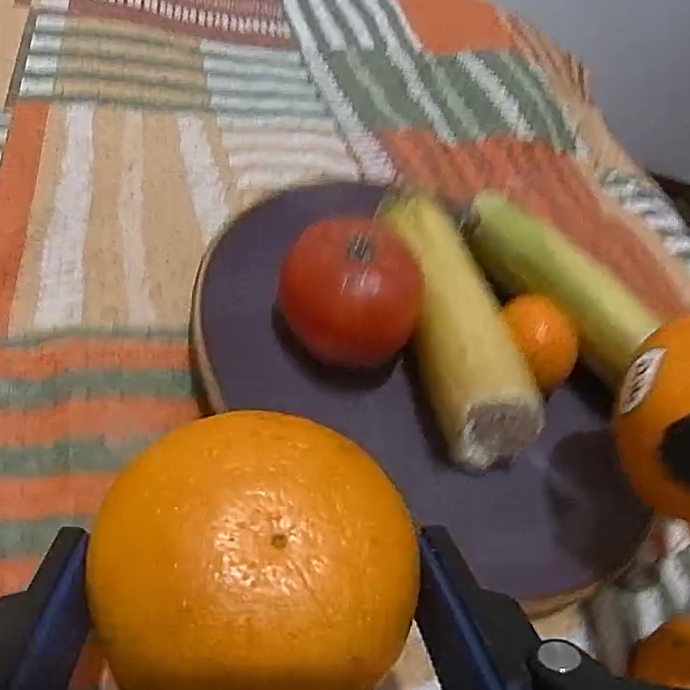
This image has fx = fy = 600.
How far should the dark plate at x=246, y=342 move left/right, up/down and forward/back, in the camera's frame, to reach where the tomato at x=348, y=290 is? Give it in centimetres. 3.1cm right, then 1.5cm up, then 1.4cm back
Taking the dark plate at x=246, y=342 as the reference point, is the small orange at x=541, y=339 to the right or to the left in the picture? right
Is a gripper opening of 8.6cm too small to fit around the tomato at x=348, y=290? nope
